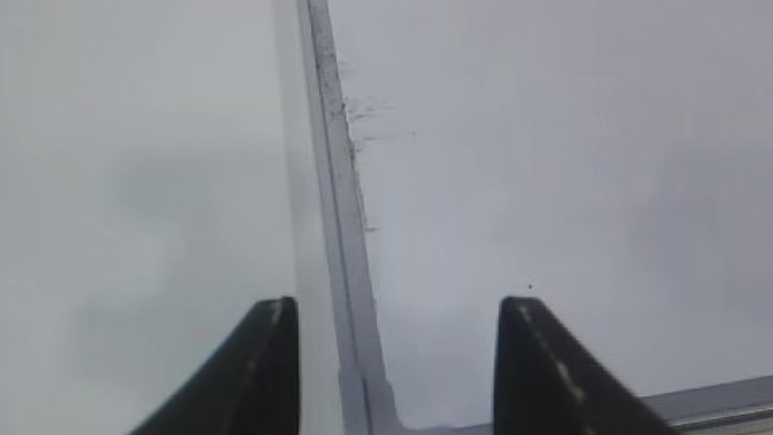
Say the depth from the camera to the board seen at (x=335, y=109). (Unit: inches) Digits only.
16.5
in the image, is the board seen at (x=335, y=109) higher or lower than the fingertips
Higher.
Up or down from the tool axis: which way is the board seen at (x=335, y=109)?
down
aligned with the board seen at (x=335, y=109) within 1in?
No.
